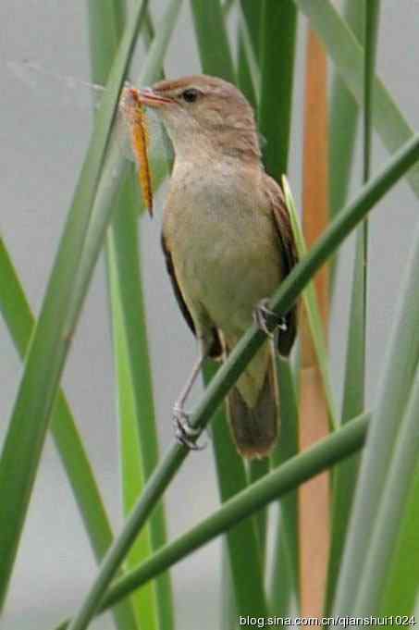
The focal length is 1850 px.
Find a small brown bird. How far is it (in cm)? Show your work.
Location: (226, 244)
Endpoints: (201, 75), (253, 455)
Size in pixels = √((253 − 201)² + (455 − 75)²) = 384 px
Real size ≈ 16.5 cm
Depth = focal length × real size ÷ size in pixels = 1850 × 16.5 ÷ 384 = 79.5 cm
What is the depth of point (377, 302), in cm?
102.9
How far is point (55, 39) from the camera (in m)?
1.016
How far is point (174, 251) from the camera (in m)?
0.799
